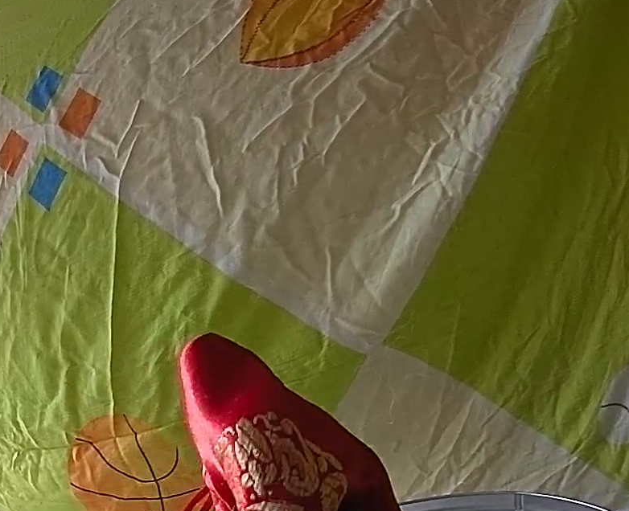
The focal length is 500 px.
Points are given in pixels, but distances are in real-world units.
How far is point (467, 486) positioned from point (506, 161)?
27.0 cm

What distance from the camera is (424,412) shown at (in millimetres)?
384

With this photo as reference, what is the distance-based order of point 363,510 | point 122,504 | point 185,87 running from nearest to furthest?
point 363,510 → point 185,87 → point 122,504

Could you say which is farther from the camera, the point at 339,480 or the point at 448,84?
the point at 448,84

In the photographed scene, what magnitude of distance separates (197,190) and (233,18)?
156mm

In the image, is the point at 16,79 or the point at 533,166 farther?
the point at 16,79

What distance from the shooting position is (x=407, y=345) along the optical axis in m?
0.377

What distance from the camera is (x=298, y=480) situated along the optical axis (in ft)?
0.307

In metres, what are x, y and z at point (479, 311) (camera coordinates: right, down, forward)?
(0.129, 0.039, 0.372)

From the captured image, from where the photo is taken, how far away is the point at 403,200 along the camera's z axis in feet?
1.194

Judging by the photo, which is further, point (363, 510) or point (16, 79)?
point (16, 79)

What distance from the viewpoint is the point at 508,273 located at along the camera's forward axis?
1.204 ft

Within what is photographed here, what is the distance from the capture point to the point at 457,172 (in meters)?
0.350

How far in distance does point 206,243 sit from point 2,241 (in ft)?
0.757

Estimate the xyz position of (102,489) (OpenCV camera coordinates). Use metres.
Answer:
(-0.215, 0.225, 0.421)

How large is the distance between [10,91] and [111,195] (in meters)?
0.192

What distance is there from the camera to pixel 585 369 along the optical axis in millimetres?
353

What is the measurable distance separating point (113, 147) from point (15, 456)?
13.65 inches

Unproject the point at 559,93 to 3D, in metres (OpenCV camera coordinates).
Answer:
(0.187, -0.139, 0.342)

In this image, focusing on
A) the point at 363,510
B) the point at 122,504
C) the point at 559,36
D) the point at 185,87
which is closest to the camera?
the point at 363,510

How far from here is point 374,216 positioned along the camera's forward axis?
369 mm

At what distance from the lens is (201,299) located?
38.5 cm

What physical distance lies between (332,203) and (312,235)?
2.9 cm
